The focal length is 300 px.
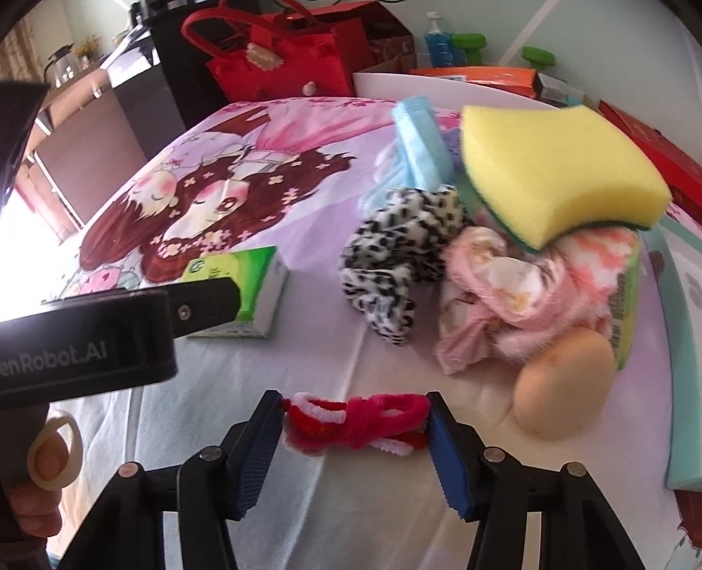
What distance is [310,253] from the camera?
7.09 inches

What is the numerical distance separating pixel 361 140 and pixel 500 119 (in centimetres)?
19.4

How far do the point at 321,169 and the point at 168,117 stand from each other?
0.542 m

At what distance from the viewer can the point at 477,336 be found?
104mm

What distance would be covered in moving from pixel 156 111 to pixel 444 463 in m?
0.792

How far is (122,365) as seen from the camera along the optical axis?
0.046 metres

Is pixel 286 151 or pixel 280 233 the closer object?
pixel 280 233

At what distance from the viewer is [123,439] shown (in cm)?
11.8

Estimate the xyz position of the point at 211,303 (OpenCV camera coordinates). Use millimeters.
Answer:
(-50, 6, 99)

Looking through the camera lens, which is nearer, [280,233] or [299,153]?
[280,233]

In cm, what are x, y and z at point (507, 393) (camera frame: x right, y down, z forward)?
(7.2, 4.8, 11.5)

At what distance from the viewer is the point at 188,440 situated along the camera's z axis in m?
0.117

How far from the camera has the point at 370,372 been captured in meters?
0.131

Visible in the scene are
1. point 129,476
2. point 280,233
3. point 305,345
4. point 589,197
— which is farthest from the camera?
point 280,233

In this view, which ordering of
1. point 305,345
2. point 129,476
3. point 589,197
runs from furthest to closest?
point 305,345 > point 589,197 > point 129,476

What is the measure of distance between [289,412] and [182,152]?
0.352 m

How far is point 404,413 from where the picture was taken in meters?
0.100

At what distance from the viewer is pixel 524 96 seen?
289 mm

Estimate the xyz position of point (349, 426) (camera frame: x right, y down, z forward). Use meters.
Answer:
(0.000, 0.052, 0.100)

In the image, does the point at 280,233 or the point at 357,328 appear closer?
the point at 357,328

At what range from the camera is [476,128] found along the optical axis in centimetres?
10.7

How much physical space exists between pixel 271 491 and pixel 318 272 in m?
0.118

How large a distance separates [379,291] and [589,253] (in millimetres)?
88
